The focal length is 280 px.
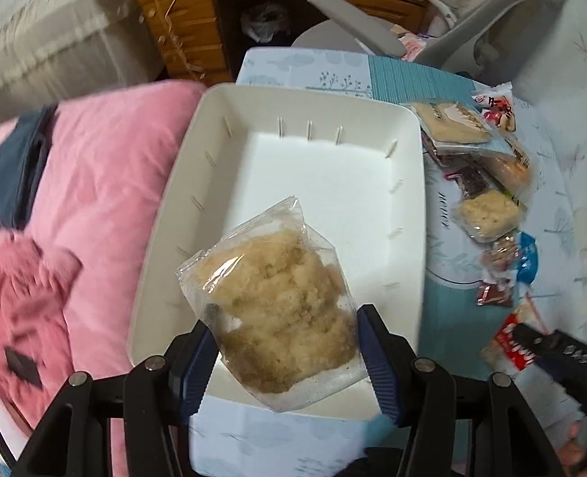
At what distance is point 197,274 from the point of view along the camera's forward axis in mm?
104

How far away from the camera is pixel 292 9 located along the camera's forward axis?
112.6cm

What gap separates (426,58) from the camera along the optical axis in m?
0.45

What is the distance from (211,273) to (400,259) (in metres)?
0.22

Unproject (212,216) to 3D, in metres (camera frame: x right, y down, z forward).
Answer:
(-0.098, -0.027, 0.329)

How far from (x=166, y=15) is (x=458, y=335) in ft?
4.55

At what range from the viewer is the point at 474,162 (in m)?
0.33

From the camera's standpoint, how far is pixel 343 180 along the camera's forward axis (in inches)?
13.40

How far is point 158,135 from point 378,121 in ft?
1.46

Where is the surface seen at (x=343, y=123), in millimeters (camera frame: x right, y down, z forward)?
(62, -140, 318)

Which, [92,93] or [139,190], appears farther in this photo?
[92,93]

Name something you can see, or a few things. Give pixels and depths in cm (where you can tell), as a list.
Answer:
- grey chair (468, 22)
- white bin (270, 114): 32.3 cm
- pink quilt (77, 214): 47.7 cm

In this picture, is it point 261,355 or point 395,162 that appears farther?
point 395,162

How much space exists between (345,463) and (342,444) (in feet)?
0.10

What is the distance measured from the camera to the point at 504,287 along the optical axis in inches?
11.51

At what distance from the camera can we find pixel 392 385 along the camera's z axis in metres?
0.07

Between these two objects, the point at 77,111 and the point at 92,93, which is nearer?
the point at 77,111

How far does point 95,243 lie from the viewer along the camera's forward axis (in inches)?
17.85
